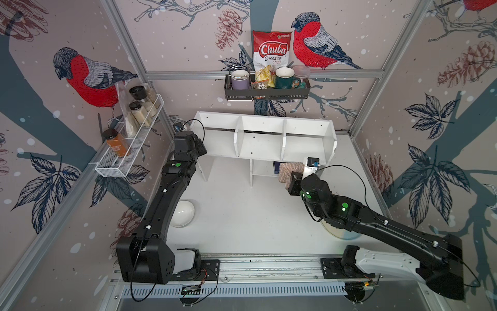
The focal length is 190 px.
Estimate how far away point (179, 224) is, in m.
0.847
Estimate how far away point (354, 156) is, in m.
1.123
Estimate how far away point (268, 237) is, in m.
0.828
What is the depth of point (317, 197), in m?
0.524
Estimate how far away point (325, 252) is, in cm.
79.7
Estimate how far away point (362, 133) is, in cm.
119.1
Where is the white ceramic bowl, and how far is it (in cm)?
(184, 213), 87.8 cm
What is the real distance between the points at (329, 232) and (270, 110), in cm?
73.7
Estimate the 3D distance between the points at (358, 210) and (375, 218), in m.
0.040
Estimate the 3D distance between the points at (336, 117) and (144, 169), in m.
1.174
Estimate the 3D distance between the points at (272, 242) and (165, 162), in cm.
78.6
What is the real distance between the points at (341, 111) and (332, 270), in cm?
88.4
